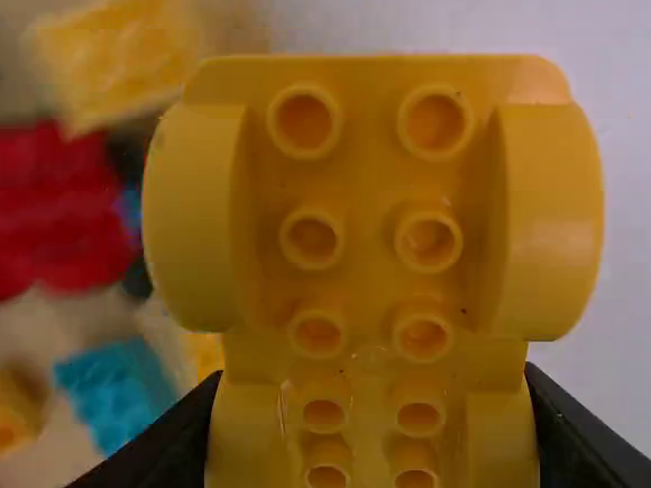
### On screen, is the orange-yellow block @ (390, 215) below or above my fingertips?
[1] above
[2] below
[1]

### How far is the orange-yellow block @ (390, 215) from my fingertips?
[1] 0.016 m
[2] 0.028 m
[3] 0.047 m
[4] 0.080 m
[3]

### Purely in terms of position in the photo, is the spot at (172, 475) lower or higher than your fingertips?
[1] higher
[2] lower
[2]

